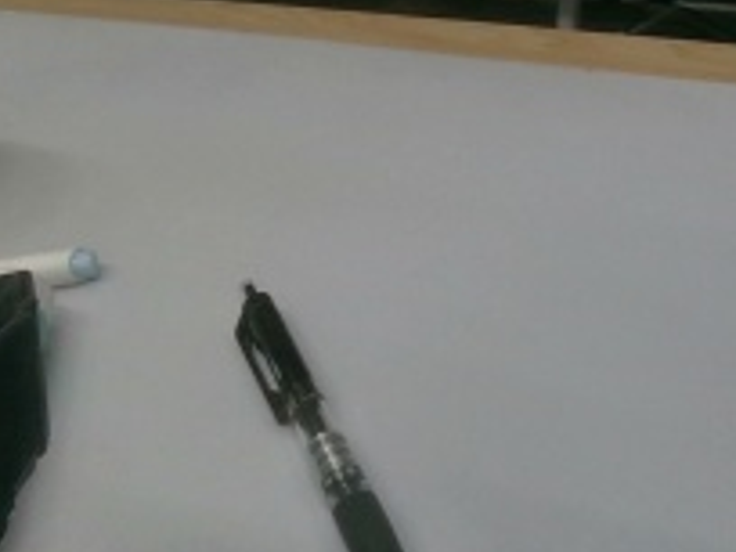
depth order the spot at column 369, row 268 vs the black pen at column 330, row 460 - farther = spot at column 369, row 268
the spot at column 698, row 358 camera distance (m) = 0.233
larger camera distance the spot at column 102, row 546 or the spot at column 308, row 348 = spot at column 308, row 348
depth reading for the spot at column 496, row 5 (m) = 1.773
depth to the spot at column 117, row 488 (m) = 0.209
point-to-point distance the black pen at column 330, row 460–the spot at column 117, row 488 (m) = 0.058
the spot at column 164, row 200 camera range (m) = 0.321
